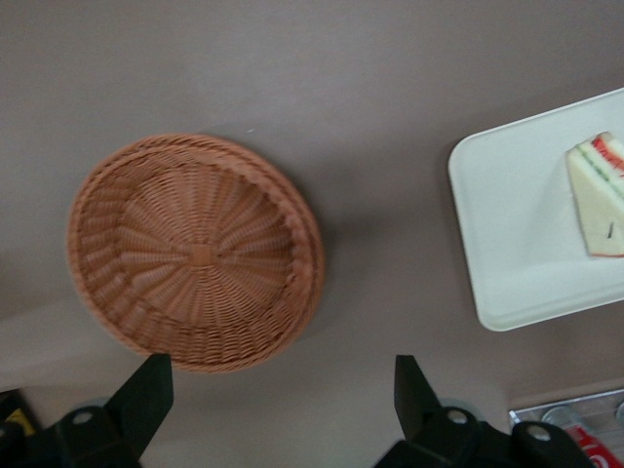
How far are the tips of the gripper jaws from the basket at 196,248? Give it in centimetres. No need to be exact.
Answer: 33 cm
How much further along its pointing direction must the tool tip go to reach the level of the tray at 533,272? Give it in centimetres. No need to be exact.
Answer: 32 cm
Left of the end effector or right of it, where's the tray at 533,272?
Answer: right
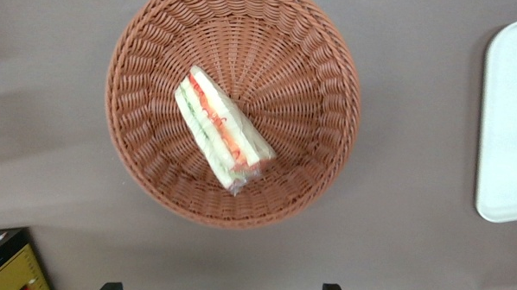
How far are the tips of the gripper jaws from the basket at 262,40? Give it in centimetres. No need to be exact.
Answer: 31 cm
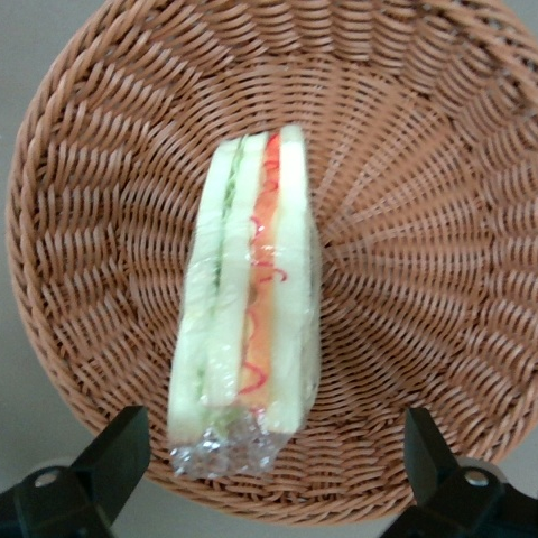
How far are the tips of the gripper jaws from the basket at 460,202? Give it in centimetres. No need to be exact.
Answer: 15 cm
